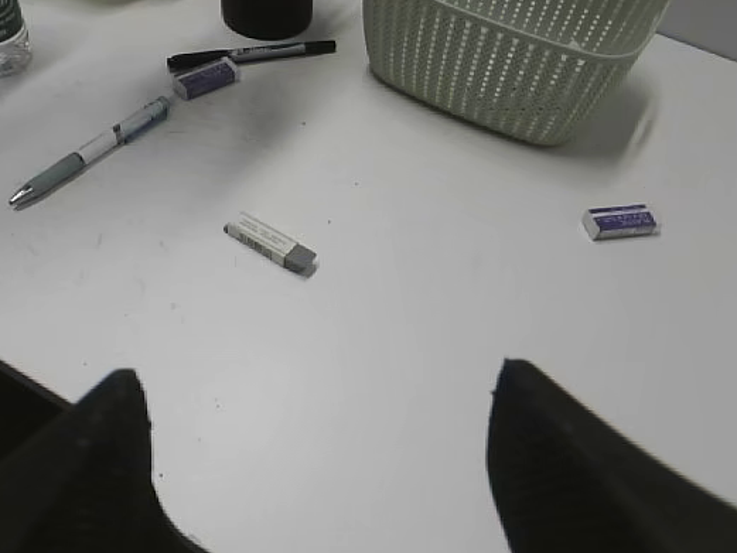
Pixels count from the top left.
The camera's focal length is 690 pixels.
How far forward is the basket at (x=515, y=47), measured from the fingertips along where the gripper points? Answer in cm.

~36.6 cm.

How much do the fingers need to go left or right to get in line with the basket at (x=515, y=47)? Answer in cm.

Right by 13.0 cm.

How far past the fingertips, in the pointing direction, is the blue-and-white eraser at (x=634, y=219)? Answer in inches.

~12.9 in.

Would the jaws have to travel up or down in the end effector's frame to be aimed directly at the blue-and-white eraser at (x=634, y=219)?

Down.

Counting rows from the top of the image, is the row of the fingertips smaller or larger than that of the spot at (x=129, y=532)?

Smaller.

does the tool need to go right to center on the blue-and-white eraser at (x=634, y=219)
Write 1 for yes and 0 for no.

1

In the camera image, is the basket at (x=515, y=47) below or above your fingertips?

Above.

